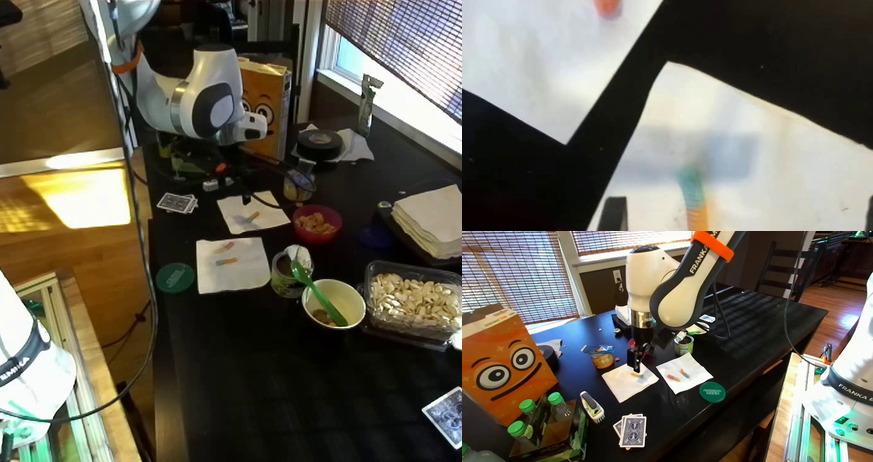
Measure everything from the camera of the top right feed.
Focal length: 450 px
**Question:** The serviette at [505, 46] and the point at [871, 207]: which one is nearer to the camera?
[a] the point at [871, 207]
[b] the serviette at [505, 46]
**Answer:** a

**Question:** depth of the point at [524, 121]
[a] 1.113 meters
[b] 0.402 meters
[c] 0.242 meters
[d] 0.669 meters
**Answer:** c

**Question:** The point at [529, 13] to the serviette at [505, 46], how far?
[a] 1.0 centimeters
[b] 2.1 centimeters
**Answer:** b

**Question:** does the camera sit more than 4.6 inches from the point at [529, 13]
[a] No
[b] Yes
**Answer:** b

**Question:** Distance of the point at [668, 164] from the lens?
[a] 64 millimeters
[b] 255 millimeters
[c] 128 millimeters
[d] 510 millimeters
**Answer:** b

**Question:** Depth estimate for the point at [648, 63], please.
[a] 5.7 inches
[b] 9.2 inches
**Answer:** b

